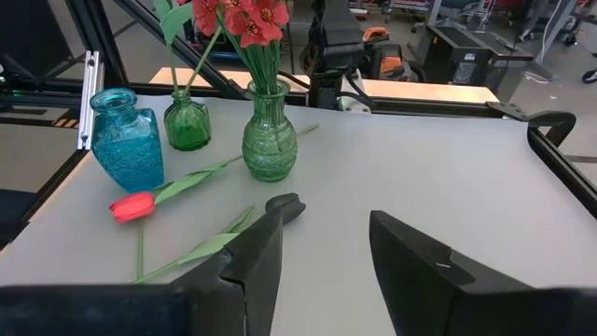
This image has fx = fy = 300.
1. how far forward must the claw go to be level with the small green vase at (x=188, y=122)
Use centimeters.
33.8 centimeters
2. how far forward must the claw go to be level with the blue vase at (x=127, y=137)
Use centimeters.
22.6 centimeters
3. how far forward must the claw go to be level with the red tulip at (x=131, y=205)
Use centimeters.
20.5 centimeters
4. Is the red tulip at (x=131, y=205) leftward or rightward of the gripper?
Left
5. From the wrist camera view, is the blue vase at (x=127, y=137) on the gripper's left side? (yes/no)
Yes
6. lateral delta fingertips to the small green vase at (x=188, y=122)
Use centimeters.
Left by 17.5 centimeters
